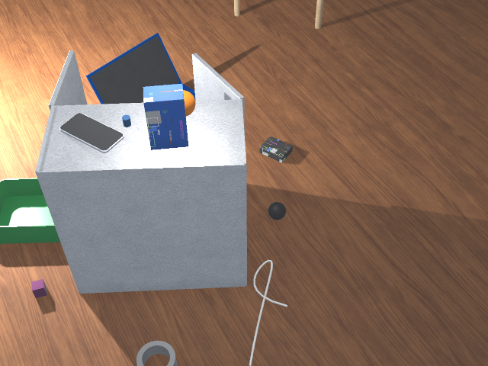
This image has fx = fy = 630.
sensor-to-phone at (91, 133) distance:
159 cm
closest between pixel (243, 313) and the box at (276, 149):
Pixel (243, 313)
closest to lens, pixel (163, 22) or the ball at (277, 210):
The ball at (277, 210)
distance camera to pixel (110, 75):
235 cm
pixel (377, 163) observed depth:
226 cm
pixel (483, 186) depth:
219 cm
